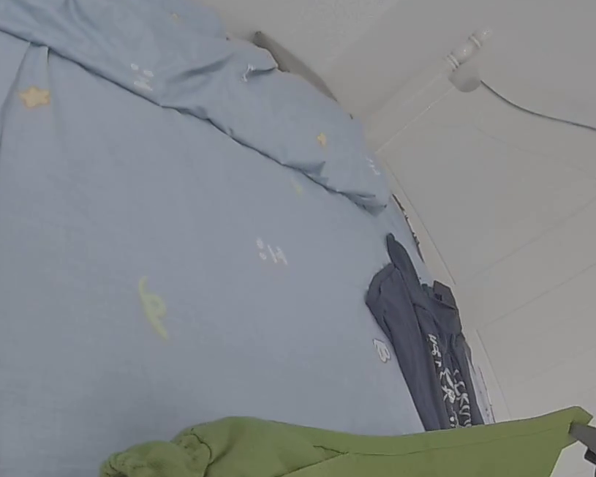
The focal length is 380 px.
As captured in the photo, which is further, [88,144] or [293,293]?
[293,293]

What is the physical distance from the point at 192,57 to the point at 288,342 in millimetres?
428

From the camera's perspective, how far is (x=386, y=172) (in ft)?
4.429

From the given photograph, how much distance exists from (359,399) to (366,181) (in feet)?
1.744

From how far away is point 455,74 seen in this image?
1.261m

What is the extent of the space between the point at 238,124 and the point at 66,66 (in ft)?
0.872

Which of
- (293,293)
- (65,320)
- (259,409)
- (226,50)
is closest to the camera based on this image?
(65,320)

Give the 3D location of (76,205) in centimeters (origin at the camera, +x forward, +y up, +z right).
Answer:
(26.3, 3.1, -16.8)

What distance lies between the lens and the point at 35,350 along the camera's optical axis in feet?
0.565

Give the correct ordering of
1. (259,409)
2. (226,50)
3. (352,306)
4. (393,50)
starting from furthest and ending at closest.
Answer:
(393,50) → (226,50) → (352,306) → (259,409)

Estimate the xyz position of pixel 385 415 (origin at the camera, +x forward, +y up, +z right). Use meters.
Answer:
(0.450, -0.211, 0.117)

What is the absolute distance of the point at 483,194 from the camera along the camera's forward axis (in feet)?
3.606

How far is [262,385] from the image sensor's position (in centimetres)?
30.9

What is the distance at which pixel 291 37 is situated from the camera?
1.584 metres

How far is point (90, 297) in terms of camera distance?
225 millimetres

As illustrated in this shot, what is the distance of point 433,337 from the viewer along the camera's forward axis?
708mm

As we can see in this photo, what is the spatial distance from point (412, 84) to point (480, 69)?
24.6cm

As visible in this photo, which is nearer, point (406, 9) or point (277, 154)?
point (277, 154)

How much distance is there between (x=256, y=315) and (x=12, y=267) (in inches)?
8.84

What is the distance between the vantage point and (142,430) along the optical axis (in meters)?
0.198

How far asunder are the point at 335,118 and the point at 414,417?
2.075 feet

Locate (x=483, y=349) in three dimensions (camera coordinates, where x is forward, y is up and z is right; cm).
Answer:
(96.5, -26.2, 49.1)
